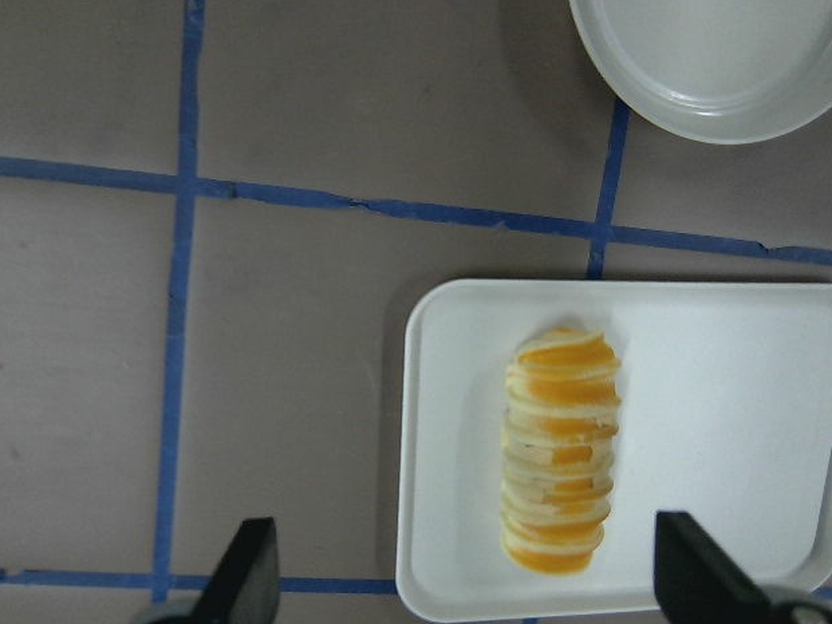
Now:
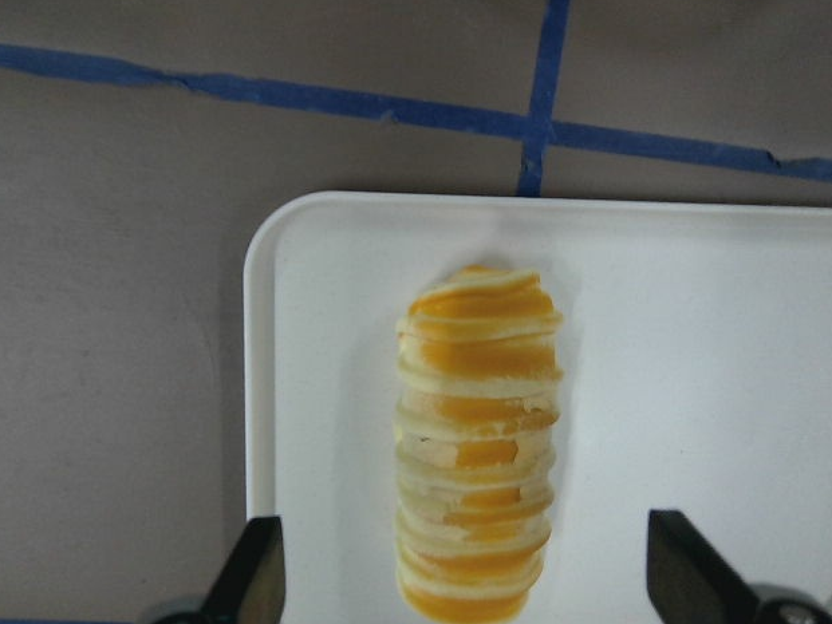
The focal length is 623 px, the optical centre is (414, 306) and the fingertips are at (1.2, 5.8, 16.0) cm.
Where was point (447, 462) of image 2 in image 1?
[545, 461]
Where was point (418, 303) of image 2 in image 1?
[525, 354]
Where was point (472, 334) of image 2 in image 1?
[564, 376]
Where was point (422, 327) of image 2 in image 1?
[530, 371]
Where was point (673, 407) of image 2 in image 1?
[693, 422]
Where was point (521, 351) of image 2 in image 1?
[595, 386]
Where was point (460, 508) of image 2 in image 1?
[553, 492]
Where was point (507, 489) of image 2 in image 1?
[584, 479]
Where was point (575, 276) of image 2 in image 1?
[626, 331]
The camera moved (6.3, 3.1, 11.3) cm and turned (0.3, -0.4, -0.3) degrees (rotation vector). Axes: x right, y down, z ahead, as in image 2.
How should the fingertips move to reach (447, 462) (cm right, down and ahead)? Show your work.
In image 1: (545, 461)
Lens distortion: small
With the camera's turn undone = (545, 461) rotated by (-0.3, 0.4, 0.3) degrees = (549, 465)
Parallax in x = 549 − 447 = 102 px
Pixels from centre = 549 − 414 = 135 px
Depth = (focal length × move right − pixels from centre × move ahead) / parallax = (623 × 6.3 − 135 × 11.3) / 102 = (3924.9 − 1525.5) / 102 = 2399.4 / 102 = 23.5 cm
Right of the camera = (x − centre x) × depth / focal length = (447 − 414) × 23.5 / 623 = 1.2 cm
Down from the camera = (y − centre y) × depth / focal length = (462 − 306) × 23.5 / 623 = 5.9 cm
From the fingertips = (right, down, depth) − fingertips = (1.2, 5.9, 23.5) − (1.2, 5.8, 16.0) = (0.0, 0.1, 7.5) cm
If I closed now, would that point be between the fingertips? no
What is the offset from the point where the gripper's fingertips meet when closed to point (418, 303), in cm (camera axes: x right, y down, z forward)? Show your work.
In image 1: (525, 354)
Lens distortion: small
With the camera's turn undone = (525, 354) rotated by (-0.3, 0.4, 0.3) degrees = (529, 358)
Parallax in x = 529 − 418 = 111 px
Pixels from centre = 529 − 414 = 115 px
Depth = (focal length × move right − pixels from centre × move ahead) / parallax = (623 × 6.3 − 115 × 11.3) / 111 = (3924.9 − 1299.5) / 111 = 2625.4 / 111 = 23.7 cm
Right of the camera = (x − centre x) × depth / focal length = (418 − 414) × 23.7 / 623 = 0.2 cm
Down from the camera = (y − centre y) × depth / focal length = (303 − 306) × 23.7 / 623 = -0.1 cm
From the fingertips = (right, down, depth) − fingertips = (0.2, -0.1, 23.7) − (1.2, 5.8, 16.0) = (-1.0, -5.9, 7.7) cm
If I closed now, would that point be between the fingertips? no
